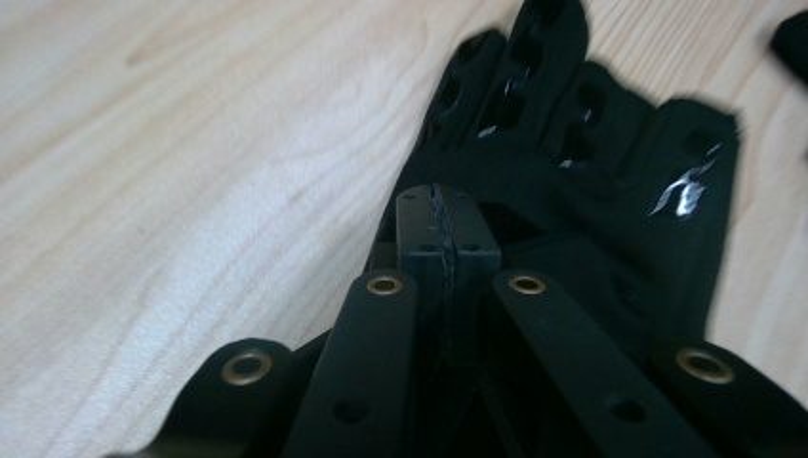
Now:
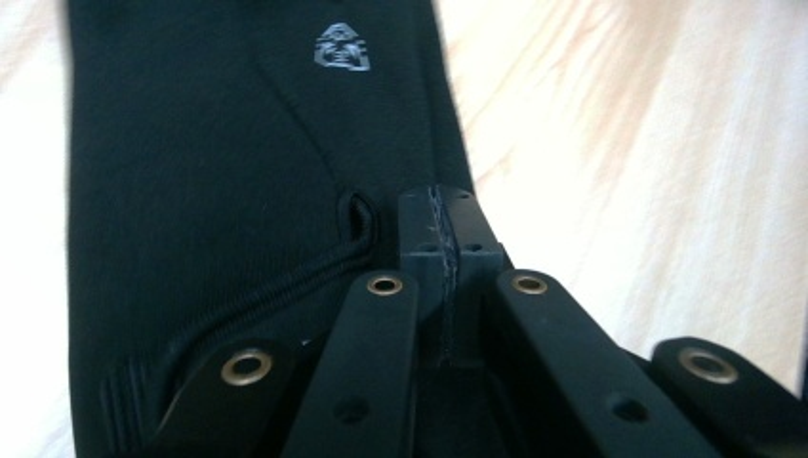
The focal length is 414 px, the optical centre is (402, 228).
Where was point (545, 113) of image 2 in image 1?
out of view
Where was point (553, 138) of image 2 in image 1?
out of view
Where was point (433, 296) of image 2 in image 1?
moved
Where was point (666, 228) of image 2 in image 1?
out of view
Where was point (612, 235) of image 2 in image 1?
out of view
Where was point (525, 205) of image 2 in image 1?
out of view
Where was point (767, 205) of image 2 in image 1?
out of view
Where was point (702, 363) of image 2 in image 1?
on the gripper
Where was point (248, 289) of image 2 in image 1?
out of view
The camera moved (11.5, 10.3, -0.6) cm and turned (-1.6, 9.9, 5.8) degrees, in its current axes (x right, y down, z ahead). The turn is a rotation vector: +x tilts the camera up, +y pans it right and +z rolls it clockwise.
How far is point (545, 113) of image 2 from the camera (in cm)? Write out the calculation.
Same point in image 1: out of view, so can't triangulate
Depth by eye ≈ 15.1 cm
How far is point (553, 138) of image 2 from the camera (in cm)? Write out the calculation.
Same point in image 1: out of view, so can't triangulate
Depth by eye ≈ 14.7 cm
